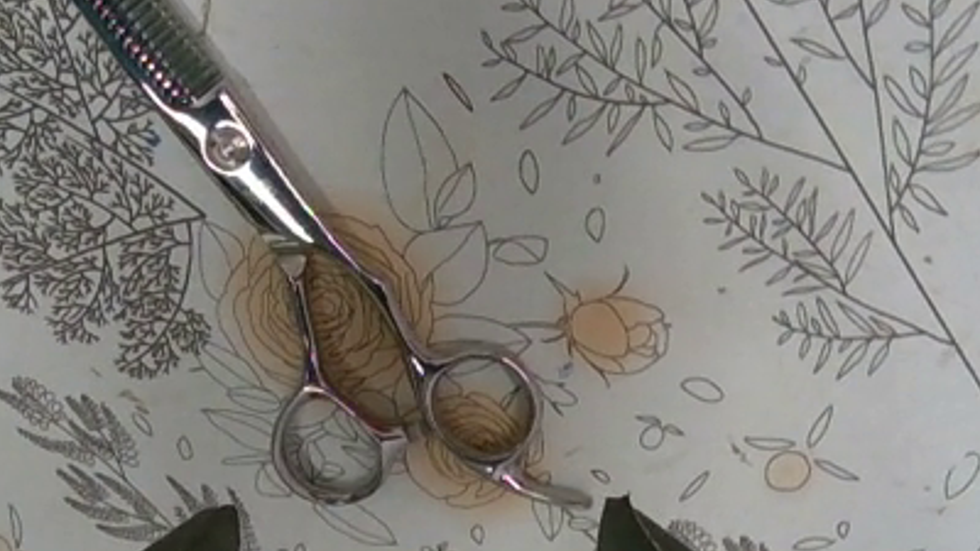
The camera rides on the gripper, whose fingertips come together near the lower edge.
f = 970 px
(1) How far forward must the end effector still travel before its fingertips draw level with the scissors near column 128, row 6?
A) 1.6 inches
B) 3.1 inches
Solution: B
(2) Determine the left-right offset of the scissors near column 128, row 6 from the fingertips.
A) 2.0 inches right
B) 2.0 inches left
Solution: B
